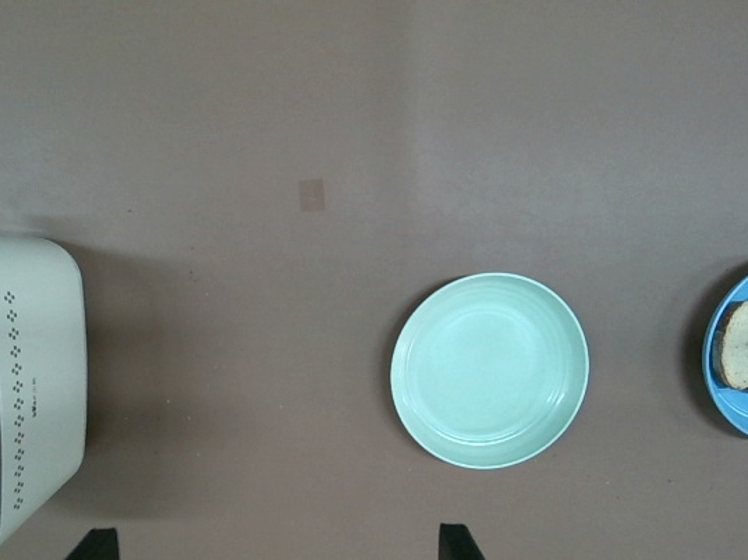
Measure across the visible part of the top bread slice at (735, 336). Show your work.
Actual size ≈ 8.6 cm
Endpoints: (735, 304), (735, 387)
Apparent size = 387 - 304 = 83 px
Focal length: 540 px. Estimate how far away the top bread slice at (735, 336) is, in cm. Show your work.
Depth = focal length · actual size / apparent size = 540 · 8.6 / 83 = 56.0 cm
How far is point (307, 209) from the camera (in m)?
0.53
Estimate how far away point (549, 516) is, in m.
0.58
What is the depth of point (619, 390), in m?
0.56
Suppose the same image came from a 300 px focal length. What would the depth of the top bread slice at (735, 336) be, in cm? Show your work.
Depth = focal length · actual size / apparent size = 300 · 8.6 / 83 = 31.1 cm
